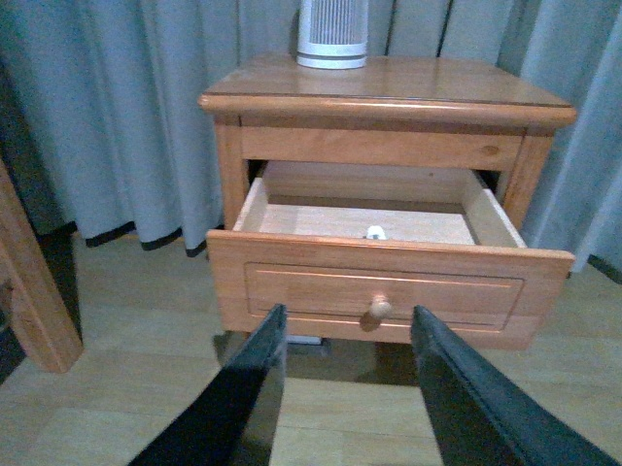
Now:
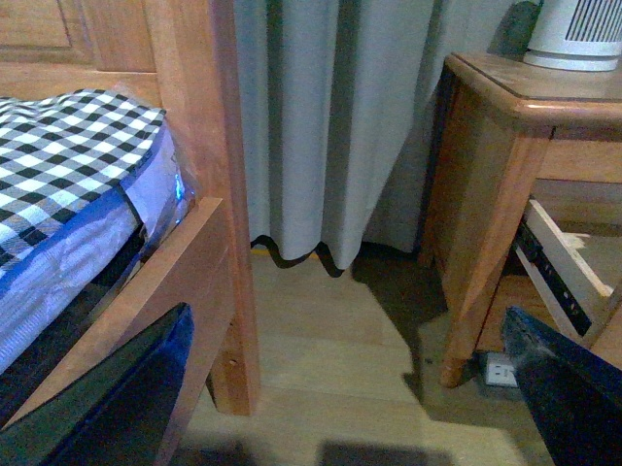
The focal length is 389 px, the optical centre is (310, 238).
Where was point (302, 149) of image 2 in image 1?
hidden
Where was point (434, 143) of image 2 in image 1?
hidden
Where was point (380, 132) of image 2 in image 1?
hidden
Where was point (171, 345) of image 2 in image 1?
on the gripper
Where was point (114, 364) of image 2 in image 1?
on the gripper
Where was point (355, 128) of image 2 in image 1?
hidden
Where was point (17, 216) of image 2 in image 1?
out of view
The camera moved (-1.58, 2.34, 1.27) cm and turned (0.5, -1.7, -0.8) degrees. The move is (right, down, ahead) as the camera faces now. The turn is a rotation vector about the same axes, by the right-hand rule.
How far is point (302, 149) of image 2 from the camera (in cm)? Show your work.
Match in image 1: hidden, so can't triangulate
Estimated depth: about 78.2 cm
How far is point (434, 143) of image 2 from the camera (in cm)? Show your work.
Match in image 1: hidden, so can't triangulate
Estimated depth: about 84.7 cm
